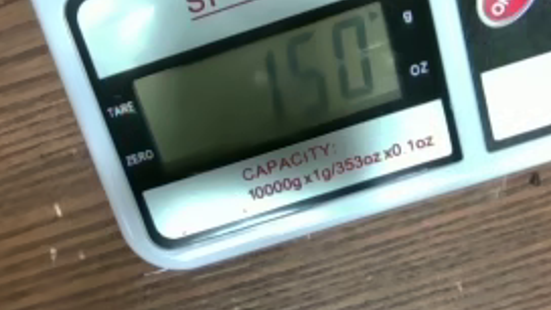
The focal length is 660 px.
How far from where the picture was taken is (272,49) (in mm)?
134

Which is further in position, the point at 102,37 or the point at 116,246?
the point at 116,246

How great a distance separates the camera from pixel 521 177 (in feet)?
0.52

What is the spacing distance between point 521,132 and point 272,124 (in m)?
0.05

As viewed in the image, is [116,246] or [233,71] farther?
[116,246]

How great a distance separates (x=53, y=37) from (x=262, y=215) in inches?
2.19

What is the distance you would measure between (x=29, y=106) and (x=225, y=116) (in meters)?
0.05

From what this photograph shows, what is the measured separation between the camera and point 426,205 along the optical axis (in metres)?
0.16

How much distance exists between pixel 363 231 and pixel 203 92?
0.05 metres

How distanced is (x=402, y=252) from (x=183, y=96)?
0.214ft

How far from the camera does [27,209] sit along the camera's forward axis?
6.06 inches

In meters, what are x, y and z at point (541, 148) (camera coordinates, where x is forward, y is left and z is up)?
(0.143, -0.056, 0.001)

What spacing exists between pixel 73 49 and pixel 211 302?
6.8 cm

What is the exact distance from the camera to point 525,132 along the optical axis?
14.2 centimetres

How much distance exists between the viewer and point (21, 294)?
0.512 ft

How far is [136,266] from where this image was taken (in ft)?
0.51

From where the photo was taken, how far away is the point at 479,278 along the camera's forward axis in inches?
6.32

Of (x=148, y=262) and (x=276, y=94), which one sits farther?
(x=148, y=262)

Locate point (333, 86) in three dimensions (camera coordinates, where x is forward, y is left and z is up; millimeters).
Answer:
(137, -11, 14)

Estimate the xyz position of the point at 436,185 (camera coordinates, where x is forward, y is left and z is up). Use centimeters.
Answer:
(14.3, -3.4, -0.7)

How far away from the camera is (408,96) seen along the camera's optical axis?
13.8cm
